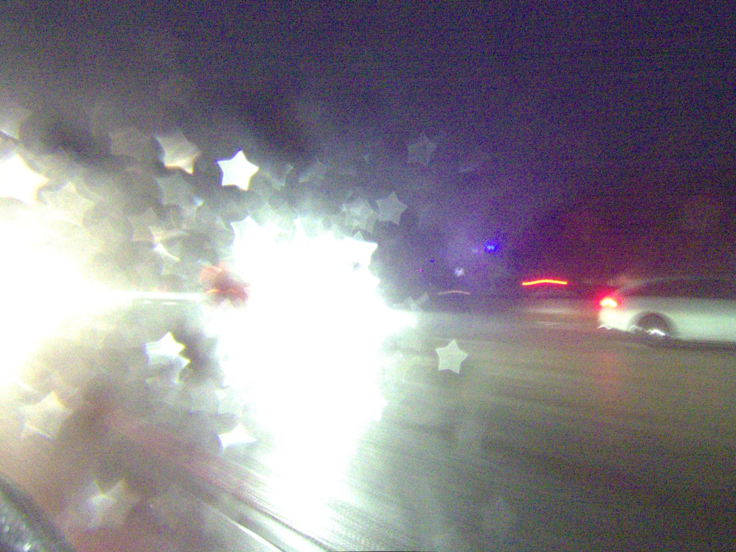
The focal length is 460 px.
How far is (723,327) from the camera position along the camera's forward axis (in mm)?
8386

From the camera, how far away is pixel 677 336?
8.97 metres

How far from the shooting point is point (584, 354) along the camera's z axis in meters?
8.36

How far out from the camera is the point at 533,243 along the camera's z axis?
56.9 m

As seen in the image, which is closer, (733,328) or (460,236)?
(733,328)

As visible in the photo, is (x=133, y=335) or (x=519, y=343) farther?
(x=133, y=335)

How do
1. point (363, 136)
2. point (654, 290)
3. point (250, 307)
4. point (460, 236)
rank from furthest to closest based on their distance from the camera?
point (460, 236), point (250, 307), point (654, 290), point (363, 136)

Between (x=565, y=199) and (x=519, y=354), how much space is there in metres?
62.3

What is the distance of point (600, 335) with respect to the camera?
32.7 ft

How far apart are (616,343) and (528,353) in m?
1.99

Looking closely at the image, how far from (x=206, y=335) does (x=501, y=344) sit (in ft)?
26.9

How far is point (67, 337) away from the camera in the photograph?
527 inches

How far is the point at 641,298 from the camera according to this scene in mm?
9400

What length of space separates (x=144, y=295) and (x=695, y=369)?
37.1 meters

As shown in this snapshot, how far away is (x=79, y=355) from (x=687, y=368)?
11607 millimetres

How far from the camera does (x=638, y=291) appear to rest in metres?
9.46

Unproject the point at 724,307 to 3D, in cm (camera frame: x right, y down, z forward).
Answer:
(679, 59, 845)

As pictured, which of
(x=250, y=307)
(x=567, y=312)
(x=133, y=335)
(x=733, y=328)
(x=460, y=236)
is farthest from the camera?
(x=460, y=236)

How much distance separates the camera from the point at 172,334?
13.6 metres

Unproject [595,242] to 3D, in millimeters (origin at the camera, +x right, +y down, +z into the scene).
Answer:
(24972, -3578, 49236)

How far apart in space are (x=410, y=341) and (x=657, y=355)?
16.8 feet

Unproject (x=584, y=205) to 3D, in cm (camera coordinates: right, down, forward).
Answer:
(2750, -865, 5687)

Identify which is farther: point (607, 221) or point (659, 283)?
point (607, 221)
